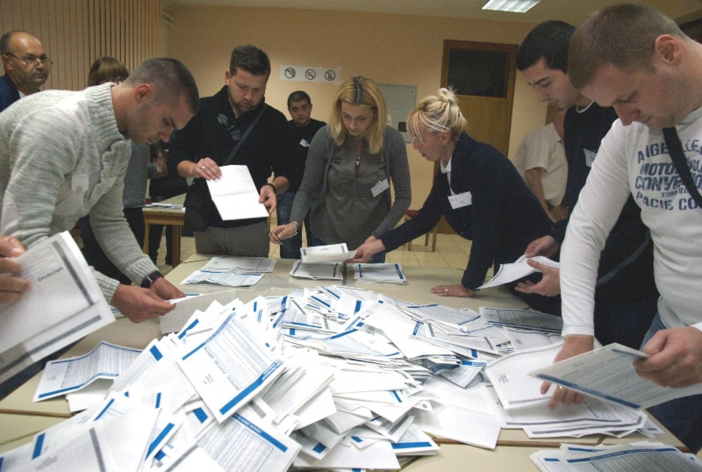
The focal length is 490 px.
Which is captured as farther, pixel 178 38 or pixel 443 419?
pixel 178 38

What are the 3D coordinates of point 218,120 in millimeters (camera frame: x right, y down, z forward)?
(-619, -539, 2285)

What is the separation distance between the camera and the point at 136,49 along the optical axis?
5660mm

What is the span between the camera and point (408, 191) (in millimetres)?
2480

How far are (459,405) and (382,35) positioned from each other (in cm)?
635

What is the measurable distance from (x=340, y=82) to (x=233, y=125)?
476 cm

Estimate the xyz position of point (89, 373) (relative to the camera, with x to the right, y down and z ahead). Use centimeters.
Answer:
(-64, 34, 120)

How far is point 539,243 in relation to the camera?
1799 mm

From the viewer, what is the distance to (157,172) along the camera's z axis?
151 inches

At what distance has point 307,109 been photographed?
169 inches

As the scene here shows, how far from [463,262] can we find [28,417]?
494 cm

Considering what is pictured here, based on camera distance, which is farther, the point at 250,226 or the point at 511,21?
the point at 511,21

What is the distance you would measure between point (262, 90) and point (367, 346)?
1427 millimetres

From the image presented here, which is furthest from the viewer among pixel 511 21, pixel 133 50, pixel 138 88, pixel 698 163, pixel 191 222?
pixel 511 21

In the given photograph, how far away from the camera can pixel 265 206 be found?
2.26 metres

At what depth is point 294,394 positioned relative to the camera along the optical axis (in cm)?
101

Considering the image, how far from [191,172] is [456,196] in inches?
46.2

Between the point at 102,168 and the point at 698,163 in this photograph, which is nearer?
the point at 698,163

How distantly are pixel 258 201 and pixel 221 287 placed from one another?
0.46 m

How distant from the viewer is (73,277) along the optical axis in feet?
2.97

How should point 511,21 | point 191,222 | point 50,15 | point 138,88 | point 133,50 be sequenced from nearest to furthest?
point 138,88 < point 191,222 < point 50,15 < point 133,50 < point 511,21

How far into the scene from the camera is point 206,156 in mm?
2305

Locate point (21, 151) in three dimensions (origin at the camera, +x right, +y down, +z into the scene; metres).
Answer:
(-0.81, -0.21, 1.21)
